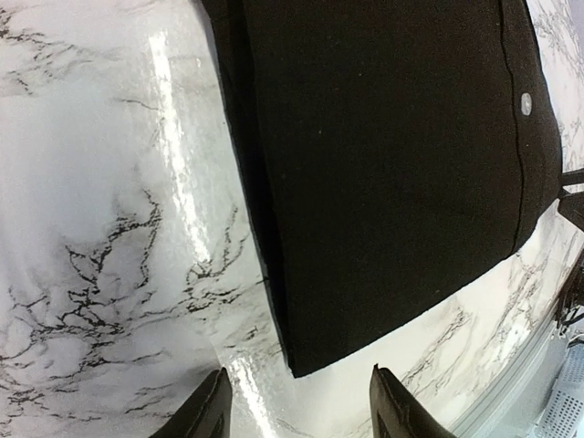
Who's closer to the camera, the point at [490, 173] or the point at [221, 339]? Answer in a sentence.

In the comparison between the point at [490, 173] and the point at [221, 339], the closer to the camera is the point at [221, 339].

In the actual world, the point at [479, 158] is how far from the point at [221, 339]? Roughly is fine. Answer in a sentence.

distance from the point at [479, 158] to the point at [221, 339] is roughly 155mm

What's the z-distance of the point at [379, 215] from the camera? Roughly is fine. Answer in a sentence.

Measured from the camera, the point at [379, 215] is 116mm away.

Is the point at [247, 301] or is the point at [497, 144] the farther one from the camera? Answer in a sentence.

Of the point at [247, 301] and the point at [497, 144], the camera is farther from the point at [497, 144].

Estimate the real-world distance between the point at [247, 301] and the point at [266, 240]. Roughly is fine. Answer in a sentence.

The straight-line distance between the point at [247, 301] and the point at [266, 240] is 21mm.

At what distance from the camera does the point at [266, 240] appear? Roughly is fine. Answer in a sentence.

From the viewpoint of this photo, the point at [266, 240] is 98mm away.

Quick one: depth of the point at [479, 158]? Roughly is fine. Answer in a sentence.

The range from the camera to the point at [479, 158] is 147mm.

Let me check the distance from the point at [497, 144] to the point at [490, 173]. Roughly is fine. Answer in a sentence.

The vector from the point at [497, 144] to the point at [490, 173] has a length of 21mm.

